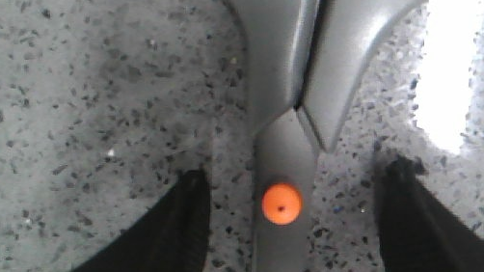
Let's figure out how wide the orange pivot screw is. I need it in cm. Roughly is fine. 1 cm
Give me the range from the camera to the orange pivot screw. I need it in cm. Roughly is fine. 12 cm
